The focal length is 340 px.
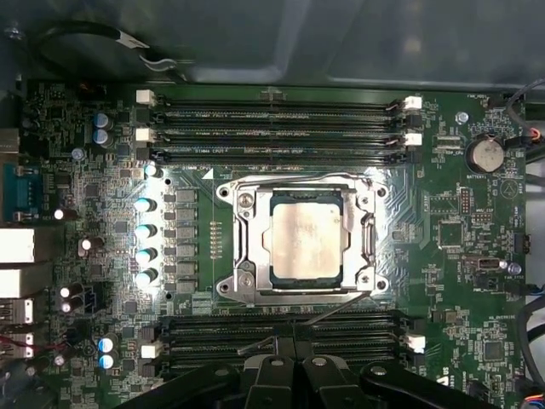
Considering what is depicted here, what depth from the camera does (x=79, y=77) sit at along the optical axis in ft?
0.592

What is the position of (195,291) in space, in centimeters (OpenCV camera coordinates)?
(-4.5, 4.8, 19.6)

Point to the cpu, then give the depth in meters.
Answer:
(306,236), 0.195 meters

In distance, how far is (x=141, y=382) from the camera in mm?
196

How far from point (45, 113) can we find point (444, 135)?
23.9 centimetres

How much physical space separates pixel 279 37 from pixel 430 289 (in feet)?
0.555

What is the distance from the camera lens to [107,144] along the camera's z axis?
0.191 metres

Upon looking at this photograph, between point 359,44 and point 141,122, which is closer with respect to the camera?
point 359,44

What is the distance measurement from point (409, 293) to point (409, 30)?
0.147m

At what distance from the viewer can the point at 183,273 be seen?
0.190 meters

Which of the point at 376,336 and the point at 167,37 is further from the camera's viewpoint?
the point at 376,336

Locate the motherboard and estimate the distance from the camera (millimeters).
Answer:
(188, 182), 197 millimeters

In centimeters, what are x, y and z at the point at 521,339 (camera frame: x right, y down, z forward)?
(15.6, 8.2, 20.8)

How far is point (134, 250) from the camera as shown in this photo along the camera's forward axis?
195mm

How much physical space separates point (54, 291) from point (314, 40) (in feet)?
0.636

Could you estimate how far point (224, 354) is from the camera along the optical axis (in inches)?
7.74

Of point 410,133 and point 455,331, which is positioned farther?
point 455,331

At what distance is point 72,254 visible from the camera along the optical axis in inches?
7.56

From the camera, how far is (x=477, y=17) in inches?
5.22
